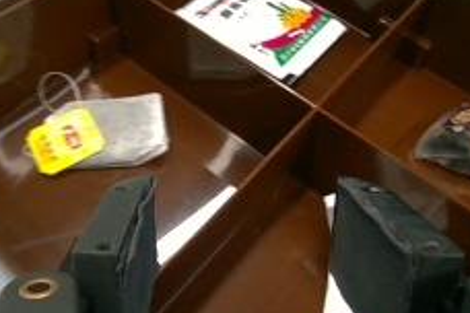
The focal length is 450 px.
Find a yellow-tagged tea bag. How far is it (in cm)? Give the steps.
Pixel: (64, 141)
Edge pixels: (33, 154), (96, 123)
Size in the image = √((96 - 33)² + (154 - 123)²) = 70 px
Physical size ≈ 3.3 cm
Distance = focal length · physical size / size in the image = 450 · 3.3 / 70 = 21.2 cm
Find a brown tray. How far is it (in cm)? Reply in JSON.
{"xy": [448, 46], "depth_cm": 25.4}
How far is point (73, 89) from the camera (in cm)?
23.4
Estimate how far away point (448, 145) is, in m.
0.227
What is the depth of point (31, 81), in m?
0.220
